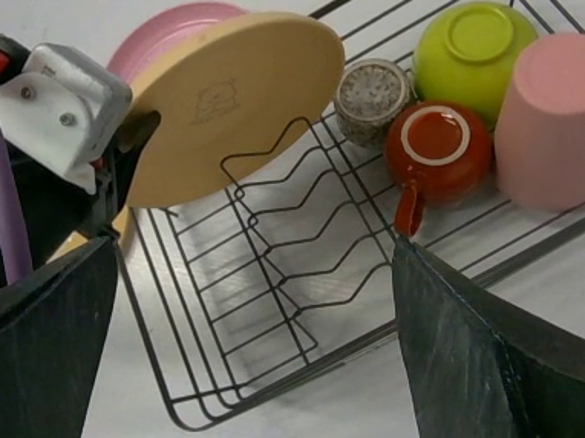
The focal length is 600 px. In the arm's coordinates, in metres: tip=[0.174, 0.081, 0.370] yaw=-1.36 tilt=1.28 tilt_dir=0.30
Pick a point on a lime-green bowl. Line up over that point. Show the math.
Lime-green bowl: pixel (466, 55)
Spot straight below the gripper: (410, 373)
Offset right in the picture ≈ 0.071 m
Offset up in the picture ≈ 0.230 m
Picture right, in the arm's axes = (cos(yaw), sin(yaw)) = (cos(-1.36), sin(-1.36)) = (0.209, -0.978)
Picture up, in the arm's axes = (-sin(yaw), cos(yaw)) = (0.978, 0.209)
Move = offset right × picture right + offset up × picture up = 0.071 × (0.209, -0.978) + 0.230 × (0.978, 0.209) = (0.240, -0.021) m
New position = tip + move = (0.174, 0.081) + (0.240, -0.021) = (0.414, 0.060) m
Length of the move = √(0.240² + (-0.021)²) = 0.241 m
Lined up already (within 0.02 m)? 0.241 ≥ 0.02, so no
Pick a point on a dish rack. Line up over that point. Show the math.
Dish rack: pixel (258, 282)
Spot straight below the gripper: (410, 373)
Offset right in the picture ≈ -0.126 m
Offset up in the picture ≈ 0.080 m
Picture right, in the arm's axes = (cos(yaw), sin(yaw)) = (cos(-1.36), sin(-1.36)) = (0.209, -0.978)
Picture up, in the arm's axes = (-sin(yaw), cos(yaw)) = (0.978, 0.209)
Move = offset right × picture right + offset up × picture up = -0.126 × (0.209, -0.978) + 0.080 × (0.978, 0.209) = (0.052, 0.140) m
New position = tip + move = (0.174, 0.081) + (0.052, 0.140) = (0.226, 0.221) m
Length of the move = √(0.052² + 0.140²) = 0.149 m
Lined up already (within 0.02 m)? 0.149 ≥ 0.02, so no
